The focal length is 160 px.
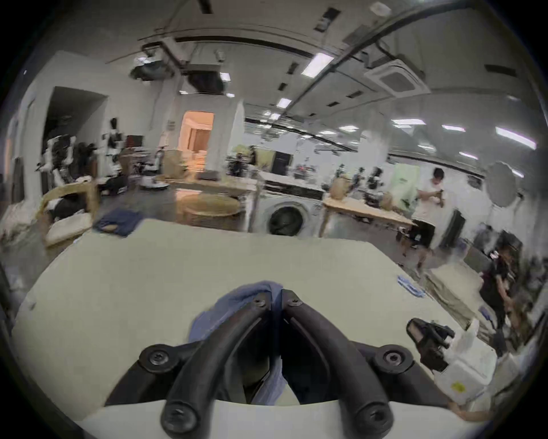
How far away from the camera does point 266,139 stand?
7093mm

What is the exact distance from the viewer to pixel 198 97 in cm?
436.1

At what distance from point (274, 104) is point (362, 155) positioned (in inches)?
190.17

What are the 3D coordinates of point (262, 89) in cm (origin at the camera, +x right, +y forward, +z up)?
(-58.5, 623.3, 628.9)

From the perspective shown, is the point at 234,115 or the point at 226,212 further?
the point at 234,115

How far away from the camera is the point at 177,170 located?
1.222m

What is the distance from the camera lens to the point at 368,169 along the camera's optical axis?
5.608m

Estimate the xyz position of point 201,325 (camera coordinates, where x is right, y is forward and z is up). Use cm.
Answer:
(-19.2, 34.2, -27.9)

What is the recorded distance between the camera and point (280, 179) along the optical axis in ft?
4.726

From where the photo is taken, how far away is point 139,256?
51.4cm

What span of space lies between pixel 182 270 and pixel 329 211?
1370mm

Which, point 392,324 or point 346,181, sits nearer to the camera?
point 392,324

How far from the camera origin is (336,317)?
48.6 centimetres

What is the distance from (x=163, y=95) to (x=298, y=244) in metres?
6.306

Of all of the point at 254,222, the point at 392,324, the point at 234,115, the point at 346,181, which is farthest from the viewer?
the point at 234,115

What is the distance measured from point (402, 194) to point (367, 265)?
4.563 m

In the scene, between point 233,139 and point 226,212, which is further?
point 233,139

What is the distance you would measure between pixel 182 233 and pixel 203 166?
5.537 metres

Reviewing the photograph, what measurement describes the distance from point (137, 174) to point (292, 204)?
3.974 m

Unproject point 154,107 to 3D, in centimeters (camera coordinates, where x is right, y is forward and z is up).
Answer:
(-400.1, 360.4, 375.5)

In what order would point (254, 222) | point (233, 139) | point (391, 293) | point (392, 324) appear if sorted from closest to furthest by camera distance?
point (392, 324), point (391, 293), point (254, 222), point (233, 139)

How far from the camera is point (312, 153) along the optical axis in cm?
759.2

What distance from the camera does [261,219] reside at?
55.90 inches
